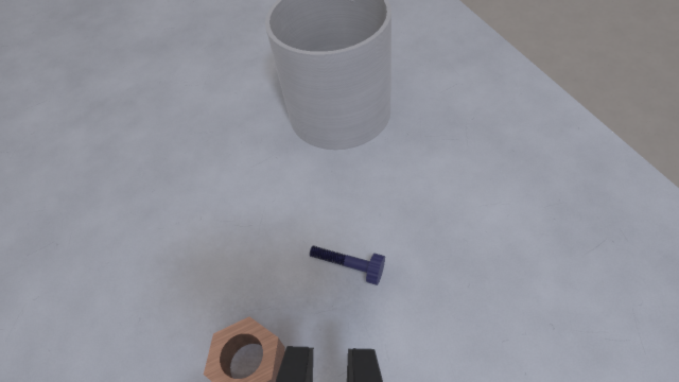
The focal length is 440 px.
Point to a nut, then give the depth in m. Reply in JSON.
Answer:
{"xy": [234, 343], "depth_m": 0.256}

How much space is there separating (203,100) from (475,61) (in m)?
0.251

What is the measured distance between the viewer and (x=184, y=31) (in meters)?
0.467

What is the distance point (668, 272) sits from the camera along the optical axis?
0.880 ft

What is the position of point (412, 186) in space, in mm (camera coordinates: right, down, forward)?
(54, -4, 323)

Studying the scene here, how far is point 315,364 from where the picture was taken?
0.256 metres

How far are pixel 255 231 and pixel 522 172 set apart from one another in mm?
200

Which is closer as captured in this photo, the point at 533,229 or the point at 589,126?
the point at 533,229

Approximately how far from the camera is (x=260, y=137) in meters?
0.366

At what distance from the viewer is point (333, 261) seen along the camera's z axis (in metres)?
0.282

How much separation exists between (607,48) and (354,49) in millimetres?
1898

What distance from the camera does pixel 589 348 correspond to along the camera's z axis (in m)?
0.247

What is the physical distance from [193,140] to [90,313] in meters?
0.154

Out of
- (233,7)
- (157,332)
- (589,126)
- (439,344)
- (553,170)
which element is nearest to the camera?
(439,344)

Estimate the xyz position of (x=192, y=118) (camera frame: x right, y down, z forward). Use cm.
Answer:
(-13.0, -6.5, 38.7)

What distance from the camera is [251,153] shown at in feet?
1.170

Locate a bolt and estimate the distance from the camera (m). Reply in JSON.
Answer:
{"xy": [352, 262], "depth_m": 0.277}

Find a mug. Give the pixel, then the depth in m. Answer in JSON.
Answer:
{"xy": [336, 81], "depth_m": 0.293}

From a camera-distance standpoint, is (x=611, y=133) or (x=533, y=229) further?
(x=611, y=133)

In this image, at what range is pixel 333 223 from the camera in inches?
12.24
